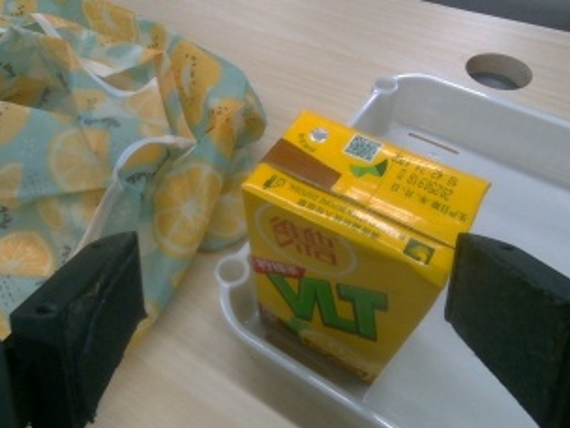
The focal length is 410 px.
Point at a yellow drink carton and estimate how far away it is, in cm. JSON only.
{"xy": [347, 254], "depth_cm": 11.9}
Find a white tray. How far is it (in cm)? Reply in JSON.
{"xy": [552, 169], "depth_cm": 25.0}
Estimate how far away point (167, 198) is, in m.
0.212
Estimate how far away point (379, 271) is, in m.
0.117
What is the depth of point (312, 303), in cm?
15.7
